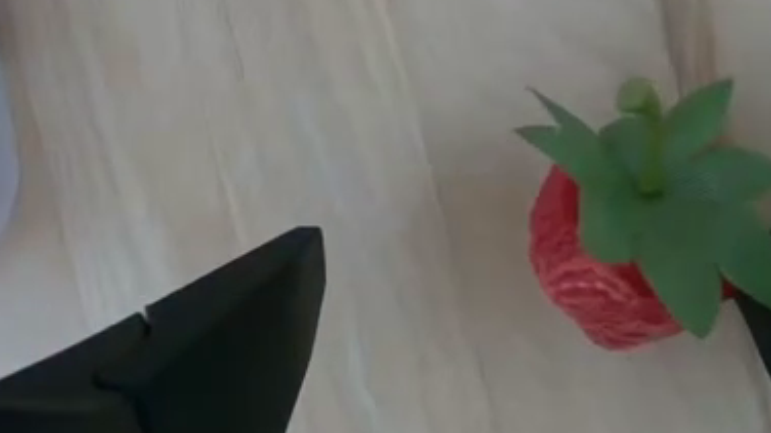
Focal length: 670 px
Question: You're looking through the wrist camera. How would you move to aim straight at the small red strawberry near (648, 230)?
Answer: Right 1.0cm; up 1.8cm.

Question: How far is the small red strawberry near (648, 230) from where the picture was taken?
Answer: 8.0cm.

